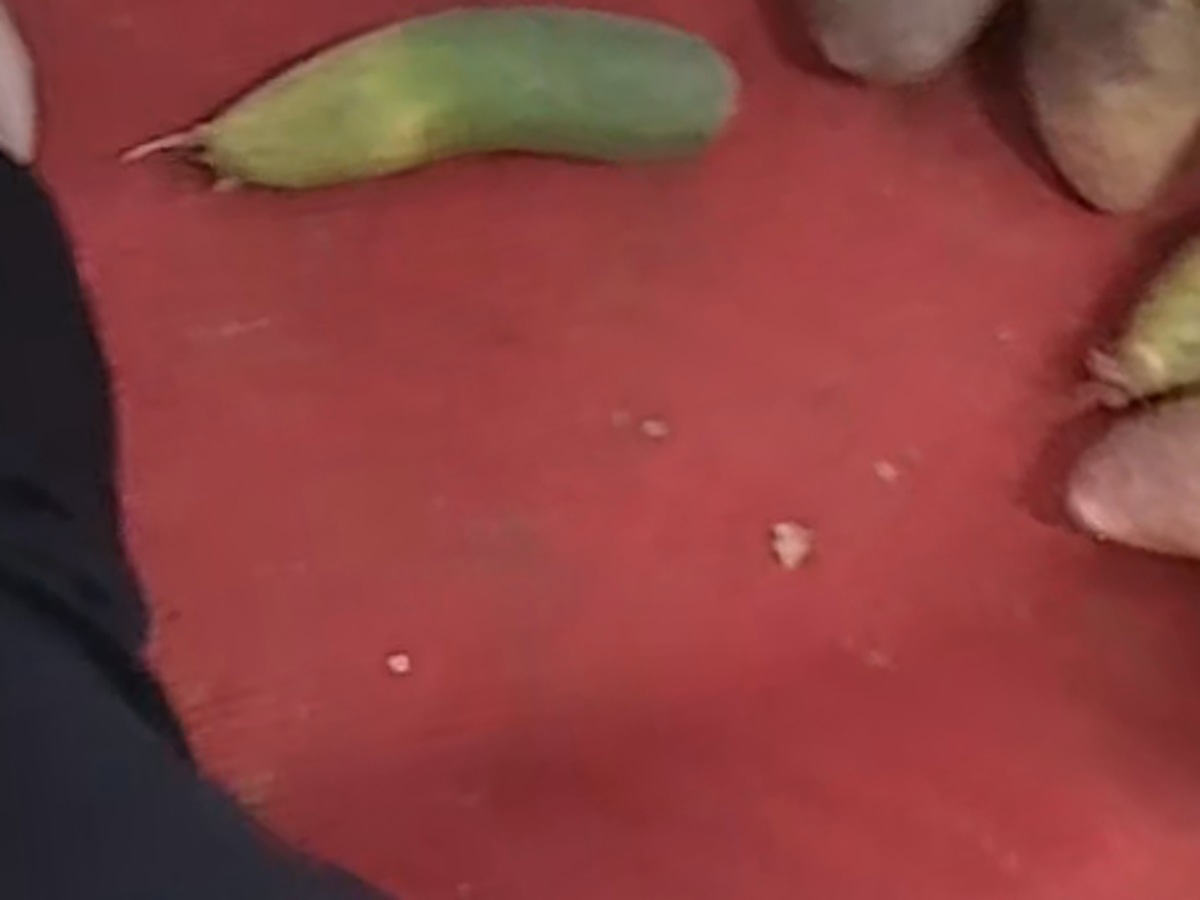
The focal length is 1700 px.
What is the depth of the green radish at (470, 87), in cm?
65.9
